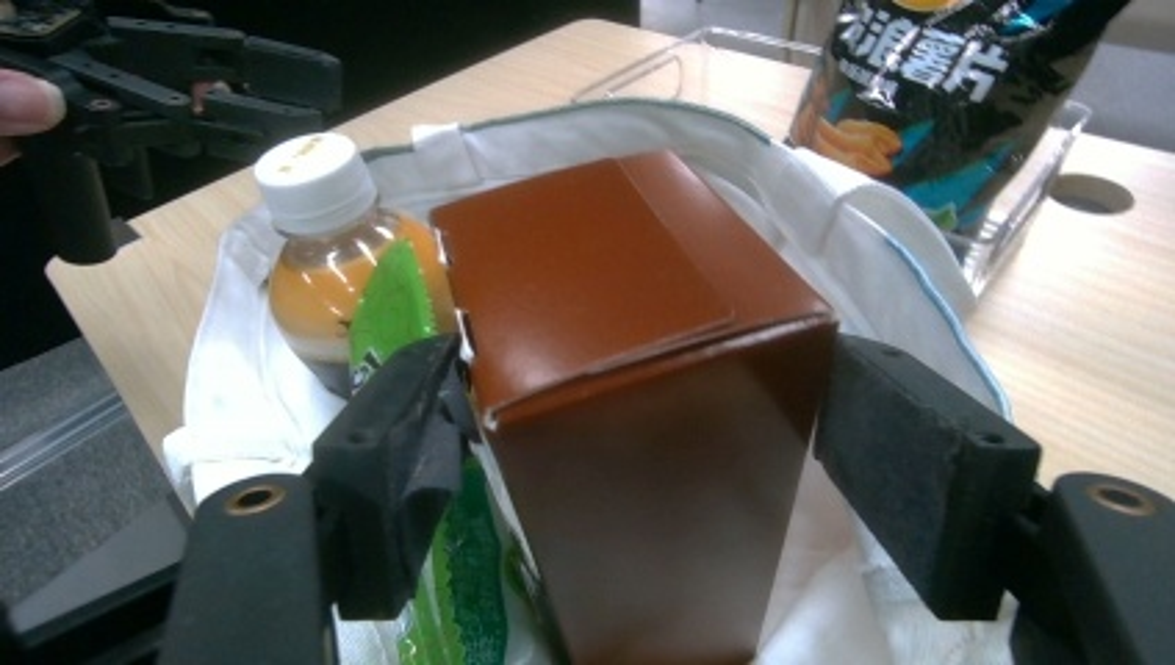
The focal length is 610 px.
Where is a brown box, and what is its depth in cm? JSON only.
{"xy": [649, 331], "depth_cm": 7.9}
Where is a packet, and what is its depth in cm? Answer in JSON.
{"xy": [943, 76], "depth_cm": 27.8}
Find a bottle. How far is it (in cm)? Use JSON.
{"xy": [317, 187], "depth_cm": 16.5}
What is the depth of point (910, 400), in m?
0.075
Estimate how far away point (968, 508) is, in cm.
6.8
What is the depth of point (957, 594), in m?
0.072
